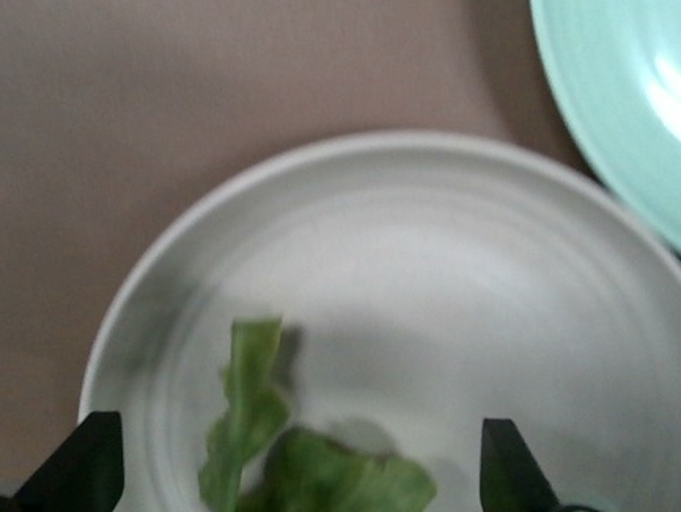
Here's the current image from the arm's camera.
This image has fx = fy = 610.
The additional distance from the camera to point column 76, row 210, beyond point column 260, row 169, is 3.1 cm.
From the lens, point column 299, row 386 is about 20.0 cm away.
Point column 266, row 215 has a depth from the camera of 18.0 cm.
Relative to the camera, point column 587, row 136 sits at a depth of 16.7 cm.
The distance between the camera and point column 373, row 361 comes out to 19.9 cm.
Point column 637, row 156 has a depth from the camera of 17.3 cm.
The distance of point column 373, row 361 from point column 587, row 136 is about 9.4 cm.
